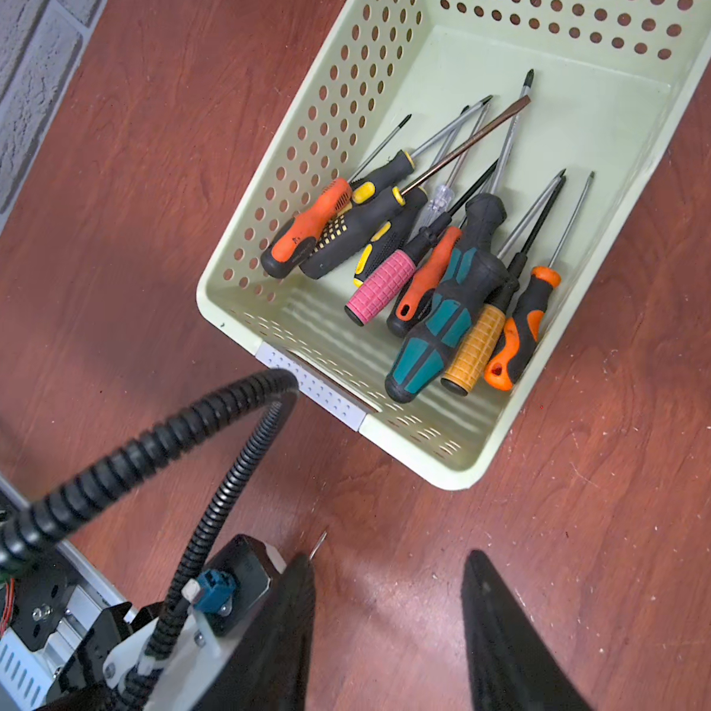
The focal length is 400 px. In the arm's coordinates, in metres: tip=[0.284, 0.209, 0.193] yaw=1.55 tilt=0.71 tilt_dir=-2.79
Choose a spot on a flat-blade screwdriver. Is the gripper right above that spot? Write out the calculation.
Flat-blade screwdriver: pixel (464, 374)
Going straight down, the gripper lands at: (479, 484)
Gap right in the image ≈ -0.003 m
Gap up in the image ≈ 0.065 m
Image right, in the arm's axes = (cos(yaw), sin(yaw)) = (cos(1.55), sin(1.55)) = (0.021, 1.000)
Image up, in the arm's axes = (-sin(yaw), cos(yaw)) = (-1.000, 0.021)
Move = gap right × image right + gap up × image up = -0.003 × (0.021, 1.000) + 0.065 × (-1.000, 0.021) = (-0.065, -0.002) m
Goal = tip + move = (0.284, 0.209) + (-0.065, -0.002) = (0.219, 0.207) m
Length of the move = √((-0.065)² + (-0.002)²) = 0.065 m
Lined up (within 0.02 m)? 0.065 ≥ 0.02, so no
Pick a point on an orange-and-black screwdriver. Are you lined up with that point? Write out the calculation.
Orange-and-black screwdriver: pixel (515, 349)
Going straight down, the gripper lands at: (479, 484)
Gap right in the image ≈ 0.027 m
Gap up in the image ≈ 0.081 m
Image right, in the arm's axes = (cos(yaw), sin(yaw)) = (cos(1.55), sin(1.55)) = (0.021, 1.000)
Image up, in the arm's axes = (-sin(yaw), cos(yaw)) = (-1.000, 0.021)
Move = gap right × image right + gap up × image up = 0.027 × (0.021, 1.000) + 0.081 × (-1.000, 0.021) = (-0.080, 0.029) m
Goal = tip + move = (0.284, 0.209) + (-0.080, 0.029) = (0.204, 0.238) m
Length of the move = √((-0.080)² + 0.029²) = 0.085 m
Lined up (within 0.02 m)? 0.085 ≥ 0.02, so no
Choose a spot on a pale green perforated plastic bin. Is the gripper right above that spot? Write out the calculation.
Pale green perforated plastic bin: pixel (416, 57)
Going straight down, the gripper lands at: (479, 484)
Gap right in the image ≈ -0.042 m
Gap up in the image ≈ 0.323 m
Image right, in the arm's axes = (cos(yaw), sin(yaw)) = (cos(1.55), sin(1.55)) = (0.021, 1.000)
Image up, in the arm's axes = (-sin(yaw), cos(yaw)) = (-1.000, 0.021)
Move = gap right × image right + gap up × image up = -0.042 × (0.021, 1.000) + 0.323 × (-1.000, 0.021) = (-0.324, -0.035) m
Goal = tip + move = (0.284, 0.209) + (-0.324, -0.035) = (-0.040, 0.174) m
Length of the move = √((-0.324)² + (-0.035)²) = 0.326 m
Lined up (within 0.02 m)? 0.326 ≥ 0.02, so no
